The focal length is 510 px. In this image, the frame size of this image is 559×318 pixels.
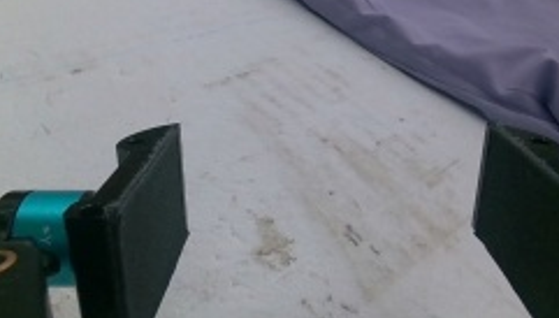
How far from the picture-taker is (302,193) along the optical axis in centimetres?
19.4

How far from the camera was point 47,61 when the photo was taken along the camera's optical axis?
0.727 ft

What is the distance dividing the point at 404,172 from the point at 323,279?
2.79 inches

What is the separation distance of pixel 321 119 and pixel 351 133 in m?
0.015

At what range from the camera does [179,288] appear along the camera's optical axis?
15.4 centimetres

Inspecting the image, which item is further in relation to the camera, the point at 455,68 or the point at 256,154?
the point at 455,68

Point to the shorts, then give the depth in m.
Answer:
(492,17), 0.343 m

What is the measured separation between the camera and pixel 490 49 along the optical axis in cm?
27.3

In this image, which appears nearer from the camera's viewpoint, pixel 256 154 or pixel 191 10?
pixel 256 154

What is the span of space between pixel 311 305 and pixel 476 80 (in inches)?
6.46

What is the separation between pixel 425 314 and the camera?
165 millimetres

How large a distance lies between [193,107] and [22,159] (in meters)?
0.070

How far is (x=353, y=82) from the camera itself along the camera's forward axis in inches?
10.28

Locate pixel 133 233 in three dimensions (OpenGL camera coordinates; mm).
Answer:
(-22, -11, -77)

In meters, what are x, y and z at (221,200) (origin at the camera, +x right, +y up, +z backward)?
(-0.021, -0.015, -0.183)

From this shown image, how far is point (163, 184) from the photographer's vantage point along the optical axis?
0.091 meters

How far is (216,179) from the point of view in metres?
0.190

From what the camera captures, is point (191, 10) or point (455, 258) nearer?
point (455, 258)
